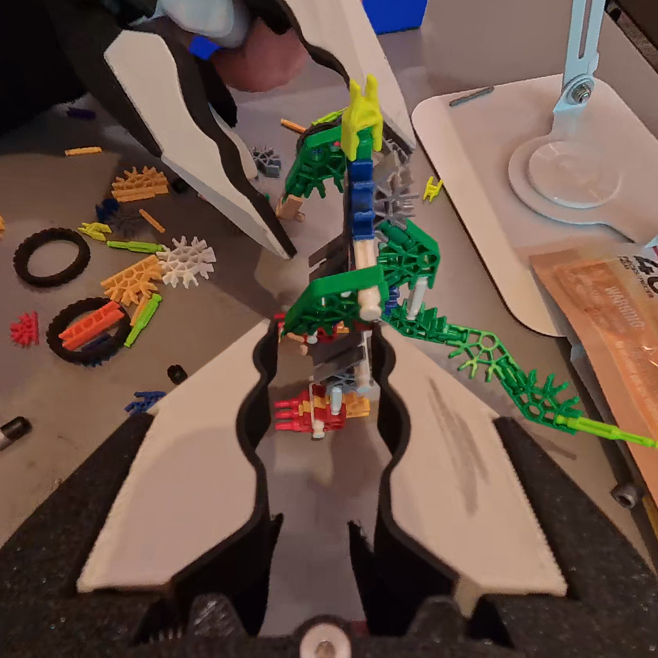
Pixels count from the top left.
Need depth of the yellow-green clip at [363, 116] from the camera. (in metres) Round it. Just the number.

0.12

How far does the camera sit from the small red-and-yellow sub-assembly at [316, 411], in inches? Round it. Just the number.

8

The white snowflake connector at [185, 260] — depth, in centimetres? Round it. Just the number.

29

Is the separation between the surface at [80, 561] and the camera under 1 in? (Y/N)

N

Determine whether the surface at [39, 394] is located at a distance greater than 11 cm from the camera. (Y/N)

Y

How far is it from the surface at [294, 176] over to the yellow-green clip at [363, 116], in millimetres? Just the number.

54

